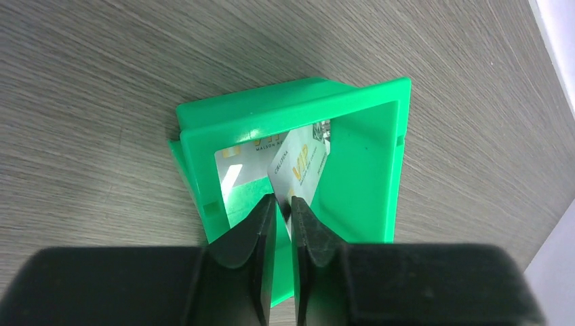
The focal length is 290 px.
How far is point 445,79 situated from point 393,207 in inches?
6.93

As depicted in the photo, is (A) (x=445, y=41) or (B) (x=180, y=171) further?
(A) (x=445, y=41)

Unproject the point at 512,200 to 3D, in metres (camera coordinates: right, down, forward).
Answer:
(0.406, 0.065, 0.522)

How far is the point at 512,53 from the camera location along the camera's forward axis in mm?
336

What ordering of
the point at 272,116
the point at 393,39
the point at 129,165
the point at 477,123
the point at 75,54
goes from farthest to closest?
1. the point at 477,123
2. the point at 393,39
3. the point at 129,165
4. the point at 75,54
5. the point at 272,116

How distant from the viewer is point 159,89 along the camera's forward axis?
16.7 cm

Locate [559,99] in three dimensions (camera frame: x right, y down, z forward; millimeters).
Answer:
(425, -100, 453)

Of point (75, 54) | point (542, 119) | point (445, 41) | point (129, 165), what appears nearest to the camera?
point (75, 54)

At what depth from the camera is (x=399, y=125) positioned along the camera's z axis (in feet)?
0.532

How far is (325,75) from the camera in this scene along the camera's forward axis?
220 mm

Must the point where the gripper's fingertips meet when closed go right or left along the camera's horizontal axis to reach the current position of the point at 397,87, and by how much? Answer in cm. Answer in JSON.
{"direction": "right", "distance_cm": 6.0}

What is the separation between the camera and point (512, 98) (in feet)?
1.237

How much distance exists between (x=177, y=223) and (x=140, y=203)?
3.1 centimetres

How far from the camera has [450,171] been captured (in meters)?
0.369

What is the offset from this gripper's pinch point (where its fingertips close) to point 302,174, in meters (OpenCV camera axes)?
(0.012, -0.012, 0.022)

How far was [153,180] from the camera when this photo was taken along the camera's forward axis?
18.5 centimetres

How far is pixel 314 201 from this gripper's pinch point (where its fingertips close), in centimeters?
11.7

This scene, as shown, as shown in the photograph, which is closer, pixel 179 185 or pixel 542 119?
pixel 179 185

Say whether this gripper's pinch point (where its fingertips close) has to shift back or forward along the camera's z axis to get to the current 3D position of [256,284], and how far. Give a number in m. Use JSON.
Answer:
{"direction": "back", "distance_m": 0.077}

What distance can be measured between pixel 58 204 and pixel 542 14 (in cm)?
49.5

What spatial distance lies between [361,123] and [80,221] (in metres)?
0.180

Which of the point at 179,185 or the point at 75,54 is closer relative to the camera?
the point at 75,54

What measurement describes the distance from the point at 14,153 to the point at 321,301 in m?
0.172

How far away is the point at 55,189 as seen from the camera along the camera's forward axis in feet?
0.523

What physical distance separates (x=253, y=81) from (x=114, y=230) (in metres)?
0.131

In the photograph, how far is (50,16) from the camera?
0.434ft

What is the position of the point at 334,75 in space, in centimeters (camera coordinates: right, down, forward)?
(3.6, -6.7, 22.4)
